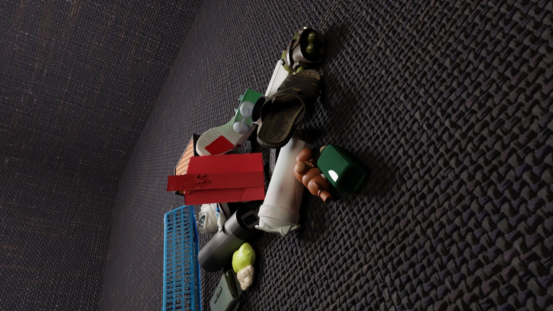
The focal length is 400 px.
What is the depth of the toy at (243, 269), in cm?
103.4
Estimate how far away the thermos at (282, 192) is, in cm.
92.2
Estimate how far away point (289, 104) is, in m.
0.91
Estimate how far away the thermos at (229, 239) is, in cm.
111.7
